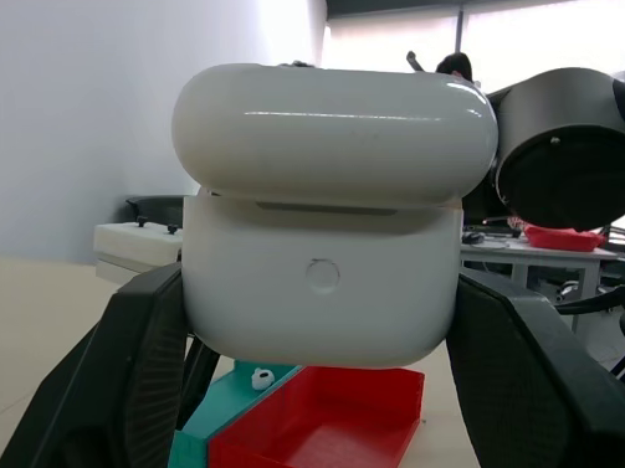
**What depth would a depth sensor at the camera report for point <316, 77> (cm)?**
7.5

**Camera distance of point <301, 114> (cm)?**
7.2

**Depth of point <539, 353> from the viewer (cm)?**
6.5

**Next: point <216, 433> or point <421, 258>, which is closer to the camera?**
point <421, 258>

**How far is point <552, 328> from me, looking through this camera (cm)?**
7.0

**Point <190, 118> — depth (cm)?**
7.4

